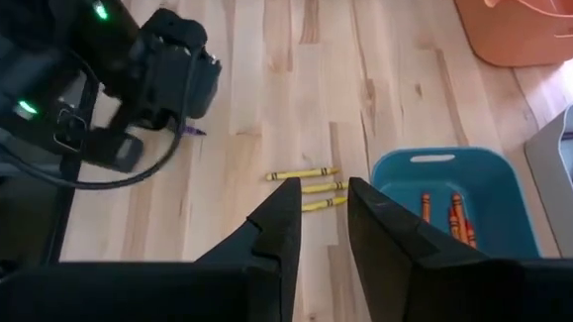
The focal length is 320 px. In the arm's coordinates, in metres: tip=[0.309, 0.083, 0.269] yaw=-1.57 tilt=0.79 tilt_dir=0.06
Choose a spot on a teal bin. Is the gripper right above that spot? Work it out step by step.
Teal bin: pixel (470, 171)
Spot straight below the gripper: (324, 260)
Gap right in the picture ≈ 0.165 m
Gap up in the picture ≈ 0.089 m
Picture right, in the arm's axes = (cos(yaw), sin(yaw)) = (cos(-1.57), sin(-1.57)) = (0.001, -1.000)
Picture up, in the arm's axes = (-sin(yaw), cos(yaw)) = (1.000, 0.001)
Move = gap right × picture right + gap up × picture up = 0.165 × (0.001, -1.000) + 0.089 × (1.000, 0.001) = (0.089, -0.165) m
Goal = tip + move = (0.309, 0.083) + (0.089, -0.165) = (0.398, -0.082) m
Distance to move = √(0.089² + (-0.165)²) = 0.187 m
Lined up (within 0.02 m)? 0.187 ≥ 0.02, so no
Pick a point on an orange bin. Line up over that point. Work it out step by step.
Orange bin: pixel (535, 20)
Spot straight below the gripper: (324, 260)
Gap right in the picture ≈ 0.241 m
Gap up in the picture ≈ 0.241 m
Picture right, in the arm's axes = (cos(yaw), sin(yaw)) = (cos(-1.57), sin(-1.57)) = (0.001, -1.000)
Picture up, in the arm's axes = (-sin(yaw), cos(yaw)) = (1.000, 0.001)
Move = gap right × picture right + gap up × picture up = 0.241 × (0.001, -1.000) + 0.241 × (1.000, 0.001) = (0.241, -0.241) m
Goal = tip + move = (0.309, 0.083) + (0.241, -0.241) = (0.550, -0.158) m
Distance to move = √(0.241² + (-0.241)²) = 0.341 m
Lined up already (within 0.02 m)? 0.341 ≥ 0.02, so no
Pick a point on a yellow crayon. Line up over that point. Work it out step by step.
Yellow crayon: pixel (325, 171)
Spot straight below the gripper: (324, 260)
Gap right in the picture ≈ 0.004 m
Gap up in the picture ≈ 0.102 m
Picture right, in the arm's axes = (cos(yaw), sin(yaw)) = (cos(-1.57), sin(-1.57)) = (0.001, -1.000)
Picture up, in the arm's axes = (-sin(yaw), cos(yaw)) = (1.000, 0.001)
Move = gap right × picture right + gap up × picture up = 0.004 × (0.001, -1.000) + 0.102 × (1.000, 0.001) = (0.102, -0.004) m
Goal = tip + move = (0.309, 0.083) + (0.102, -0.004) = (0.411, 0.079) m
Distance to move = √(0.102² + (-0.004)²) = 0.102 m
Lined up already (within 0.02 m)? 0.102 ≥ 0.02, so no
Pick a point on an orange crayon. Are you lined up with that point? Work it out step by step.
Orange crayon: pixel (456, 198)
Spot straight below the gripper: (324, 260)
Gap right in the picture ≈ 0.158 m
Gap up in the picture ≈ 0.068 m
Picture right, in the arm's axes = (cos(yaw), sin(yaw)) = (cos(-1.57), sin(-1.57)) = (0.001, -1.000)
Picture up, in the arm's axes = (-sin(yaw), cos(yaw)) = (1.000, 0.001)
Move = gap right × picture right + gap up × picture up = 0.158 × (0.001, -1.000) + 0.068 × (1.000, 0.001) = (0.068, -0.158) m
Goal = tip + move = (0.309, 0.083) + (0.068, -0.158) = (0.377, -0.075) m
Distance to move = √(0.068² + (-0.158)²) = 0.172 m
Lined up (within 0.02 m)? 0.172 ≥ 0.02, so no
